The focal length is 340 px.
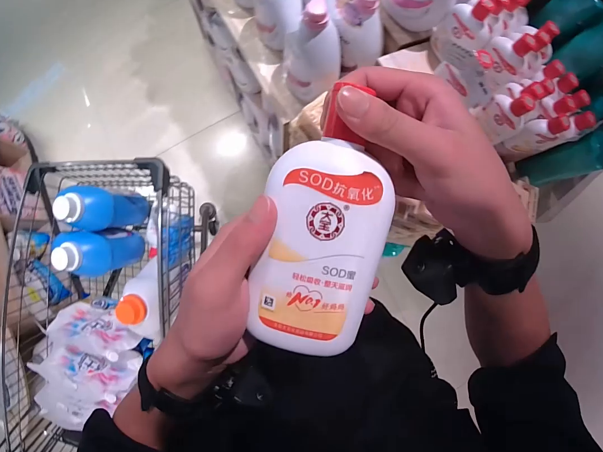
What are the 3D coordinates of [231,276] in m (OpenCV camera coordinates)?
(-0.035, 0.025, 0.168)

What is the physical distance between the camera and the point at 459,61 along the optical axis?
1.114 feet

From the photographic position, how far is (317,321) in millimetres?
182

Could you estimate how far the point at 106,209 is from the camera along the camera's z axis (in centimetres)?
65.4

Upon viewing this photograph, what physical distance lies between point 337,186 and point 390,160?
0.127ft

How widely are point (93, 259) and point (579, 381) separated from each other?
1534 mm

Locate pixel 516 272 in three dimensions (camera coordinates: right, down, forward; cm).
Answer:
(14.7, 3.1, 20.0)

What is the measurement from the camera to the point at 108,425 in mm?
256

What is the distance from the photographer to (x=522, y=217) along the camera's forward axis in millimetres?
180

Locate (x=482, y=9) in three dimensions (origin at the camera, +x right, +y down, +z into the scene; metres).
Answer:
(0.239, -0.283, 0.337)

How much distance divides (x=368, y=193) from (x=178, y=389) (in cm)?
18.2

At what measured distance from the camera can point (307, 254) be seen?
17.4cm

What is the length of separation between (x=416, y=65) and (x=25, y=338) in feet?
3.236

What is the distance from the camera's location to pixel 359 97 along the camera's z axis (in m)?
0.154

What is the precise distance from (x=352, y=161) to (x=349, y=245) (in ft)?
0.139

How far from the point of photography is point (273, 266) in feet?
0.591

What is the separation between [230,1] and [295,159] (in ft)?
2.174

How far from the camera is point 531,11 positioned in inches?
14.88
